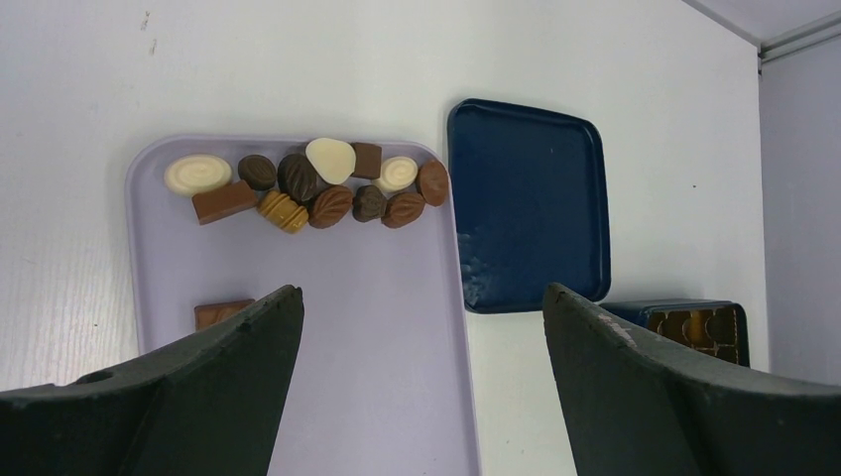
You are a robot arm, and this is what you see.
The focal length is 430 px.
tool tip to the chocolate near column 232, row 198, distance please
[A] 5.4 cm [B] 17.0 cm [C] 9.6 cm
[B]
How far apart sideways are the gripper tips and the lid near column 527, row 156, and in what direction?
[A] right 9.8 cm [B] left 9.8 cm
[A]
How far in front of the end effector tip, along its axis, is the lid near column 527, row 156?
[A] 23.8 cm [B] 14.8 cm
[A]
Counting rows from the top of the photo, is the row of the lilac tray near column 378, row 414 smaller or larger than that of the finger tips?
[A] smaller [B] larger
[B]
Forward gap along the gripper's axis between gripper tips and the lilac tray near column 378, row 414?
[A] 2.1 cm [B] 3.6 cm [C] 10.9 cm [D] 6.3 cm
[A]
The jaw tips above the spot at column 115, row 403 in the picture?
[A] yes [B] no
[A]
